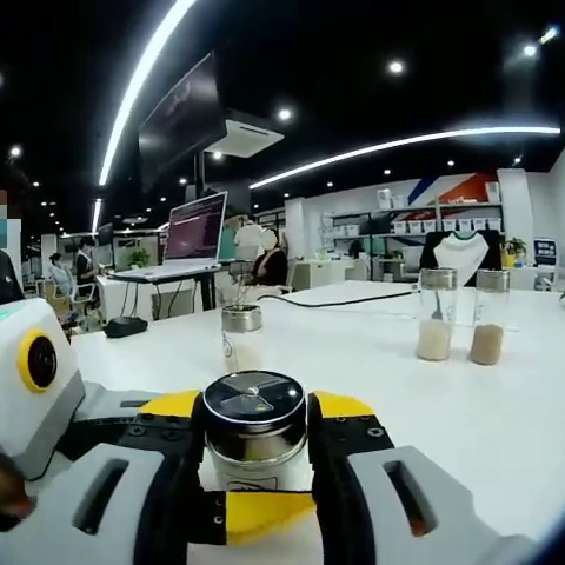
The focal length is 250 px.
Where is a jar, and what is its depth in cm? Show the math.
Pixel: (241, 318)
Edge pixels: (223, 339), (260, 339)
Size in the image = 260 - 223 = 37 px
Real size ≈ 4.1 cm
Distance from the camera = focal length * real size / size in the image = 250 * 4.1 / 37 = 27.7 cm
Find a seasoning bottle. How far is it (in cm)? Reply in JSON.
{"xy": [438, 281], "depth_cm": 25.3}
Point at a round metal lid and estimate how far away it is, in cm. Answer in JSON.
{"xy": [247, 397], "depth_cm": 9.7}
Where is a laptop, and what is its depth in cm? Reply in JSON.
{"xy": [194, 230], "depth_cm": 85.2}
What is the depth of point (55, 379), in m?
0.081
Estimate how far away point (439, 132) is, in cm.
229.8
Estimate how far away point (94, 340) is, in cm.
42.2
